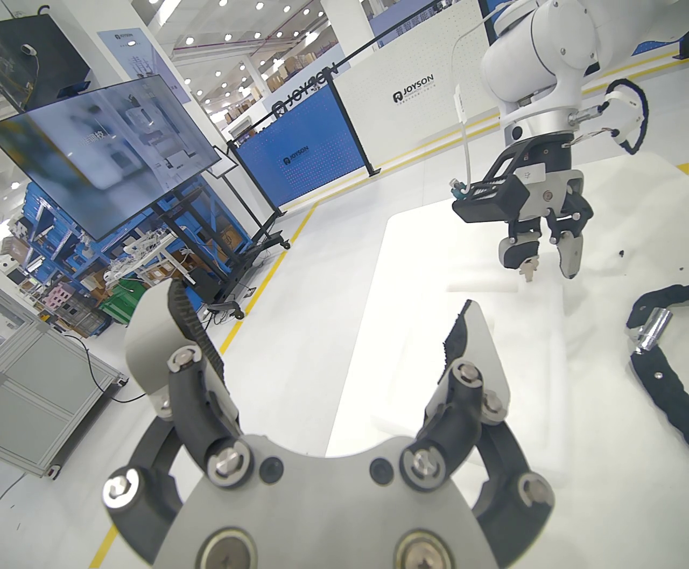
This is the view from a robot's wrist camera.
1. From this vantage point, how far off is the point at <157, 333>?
0.09 metres
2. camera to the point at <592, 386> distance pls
0.27 metres
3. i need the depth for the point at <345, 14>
3.33 metres
